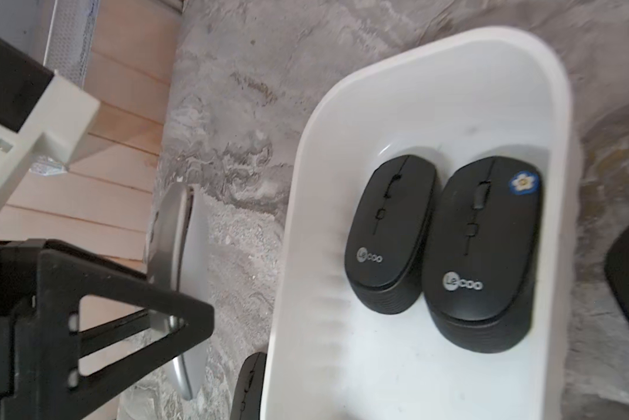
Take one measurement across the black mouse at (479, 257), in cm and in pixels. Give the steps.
True span ≈ 9.9 cm
Opposite edges: (471, 350), (489, 156)
Span in pixels = √((489 − 471)² + (350 − 156)²) = 195 px
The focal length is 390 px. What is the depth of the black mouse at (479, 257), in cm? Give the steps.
Distance from the camera = focal length × true span ÷ span in pixels = 390 × 9.9 ÷ 195 = 19.8 cm
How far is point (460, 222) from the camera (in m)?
0.216
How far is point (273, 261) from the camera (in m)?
0.386
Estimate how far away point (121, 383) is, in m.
0.159
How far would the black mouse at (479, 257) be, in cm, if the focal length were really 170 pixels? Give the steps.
Distance from the camera = focal length × true span ÷ span in pixels = 170 × 9.9 ÷ 195 = 8.6 cm
